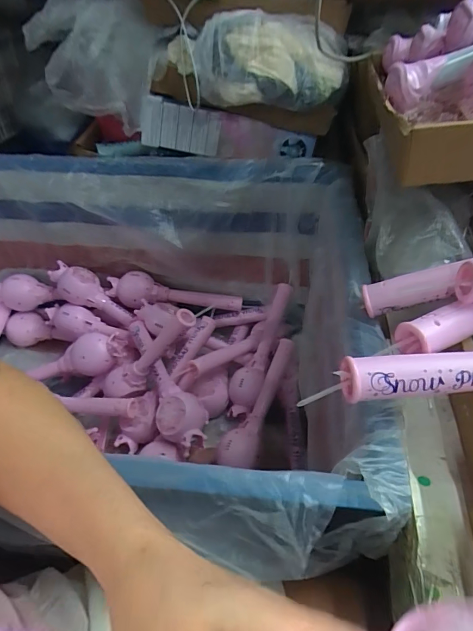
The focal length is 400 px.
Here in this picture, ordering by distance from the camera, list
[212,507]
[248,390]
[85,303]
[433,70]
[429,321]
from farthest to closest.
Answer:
[85,303] > [248,390] > [433,70] > [429,321] > [212,507]

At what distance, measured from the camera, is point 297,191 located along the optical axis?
2.453 feet

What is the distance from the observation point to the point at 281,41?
58.3 centimetres

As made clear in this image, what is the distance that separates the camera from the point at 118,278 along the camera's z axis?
922mm

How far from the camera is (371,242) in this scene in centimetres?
51.9

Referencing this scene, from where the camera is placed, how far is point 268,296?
92.5 centimetres

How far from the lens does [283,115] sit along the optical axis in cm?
71.3

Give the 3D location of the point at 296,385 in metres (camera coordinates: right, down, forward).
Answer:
(0.121, 0.141, 0.804)

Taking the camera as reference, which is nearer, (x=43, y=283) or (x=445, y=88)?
(x=445, y=88)

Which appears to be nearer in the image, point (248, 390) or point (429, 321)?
point (429, 321)

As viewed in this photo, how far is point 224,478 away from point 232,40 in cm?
61.9

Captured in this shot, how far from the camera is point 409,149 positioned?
1.285 feet

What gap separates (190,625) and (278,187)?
0.698 meters

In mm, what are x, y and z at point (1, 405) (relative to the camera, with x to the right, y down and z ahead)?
(-160, 61, 271)

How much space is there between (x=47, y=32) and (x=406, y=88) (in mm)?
628

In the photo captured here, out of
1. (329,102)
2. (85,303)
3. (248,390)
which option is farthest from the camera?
(85,303)

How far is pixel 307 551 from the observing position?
0.287 meters

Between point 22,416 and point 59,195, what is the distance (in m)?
0.659

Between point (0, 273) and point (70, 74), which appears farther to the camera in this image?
point (0, 273)

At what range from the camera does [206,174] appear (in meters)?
0.753

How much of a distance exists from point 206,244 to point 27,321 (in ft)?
1.603

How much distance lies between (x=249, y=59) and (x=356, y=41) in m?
0.218

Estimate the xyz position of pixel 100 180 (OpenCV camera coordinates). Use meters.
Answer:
(-0.266, -0.264, 0.781)
